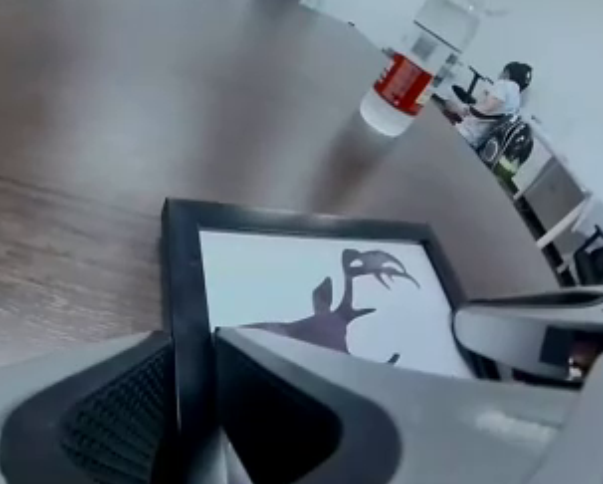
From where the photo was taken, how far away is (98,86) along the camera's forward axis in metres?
0.173

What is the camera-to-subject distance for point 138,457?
3.40 inches

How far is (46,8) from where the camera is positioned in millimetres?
201

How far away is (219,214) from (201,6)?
1.590 ft

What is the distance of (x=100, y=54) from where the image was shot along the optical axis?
0.197 meters

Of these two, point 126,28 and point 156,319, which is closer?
point 156,319

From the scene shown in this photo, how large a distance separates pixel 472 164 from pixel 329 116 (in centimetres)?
29.9

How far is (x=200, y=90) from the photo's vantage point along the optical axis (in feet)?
0.769

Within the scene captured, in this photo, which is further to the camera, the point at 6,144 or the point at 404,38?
the point at 404,38

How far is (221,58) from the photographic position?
0.295 metres

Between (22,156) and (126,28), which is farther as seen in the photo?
(126,28)

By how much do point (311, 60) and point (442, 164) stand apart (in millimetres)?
247

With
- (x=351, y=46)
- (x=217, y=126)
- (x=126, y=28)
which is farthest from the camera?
(x=351, y=46)

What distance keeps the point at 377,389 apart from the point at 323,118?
284 mm

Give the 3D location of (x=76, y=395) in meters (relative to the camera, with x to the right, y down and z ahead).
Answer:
(-0.052, 0.042, 0.059)

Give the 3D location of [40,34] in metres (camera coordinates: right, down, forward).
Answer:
(-0.243, -0.201, 0.172)

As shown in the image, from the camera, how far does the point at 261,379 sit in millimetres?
93

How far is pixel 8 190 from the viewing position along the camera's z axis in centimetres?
10.1

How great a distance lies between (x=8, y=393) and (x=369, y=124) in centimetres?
39.5

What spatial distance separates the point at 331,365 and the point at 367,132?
305 millimetres

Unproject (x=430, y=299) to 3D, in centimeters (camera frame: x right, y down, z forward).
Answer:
(8.1, 3.7, 19.7)

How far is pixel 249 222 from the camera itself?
0.496 feet

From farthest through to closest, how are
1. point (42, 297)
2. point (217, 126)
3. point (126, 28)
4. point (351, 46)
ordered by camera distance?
point (351, 46) > point (126, 28) > point (217, 126) > point (42, 297)
